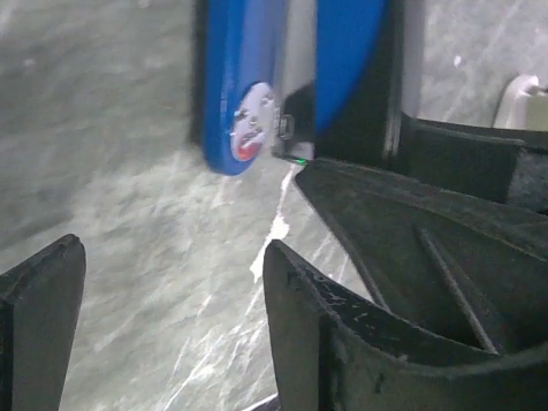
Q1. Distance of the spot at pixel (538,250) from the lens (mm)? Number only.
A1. 123

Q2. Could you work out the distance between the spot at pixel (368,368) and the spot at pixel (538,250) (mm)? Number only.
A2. 74

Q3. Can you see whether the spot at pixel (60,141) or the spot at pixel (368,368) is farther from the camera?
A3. spot at pixel (60,141)

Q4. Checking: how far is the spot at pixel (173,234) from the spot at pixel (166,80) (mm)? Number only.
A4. 64

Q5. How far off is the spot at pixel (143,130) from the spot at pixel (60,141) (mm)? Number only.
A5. 29

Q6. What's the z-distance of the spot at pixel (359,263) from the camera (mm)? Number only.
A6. 155

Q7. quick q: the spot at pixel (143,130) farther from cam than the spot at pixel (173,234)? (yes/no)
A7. no

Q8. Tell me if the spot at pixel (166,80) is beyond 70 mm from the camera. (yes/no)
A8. yes

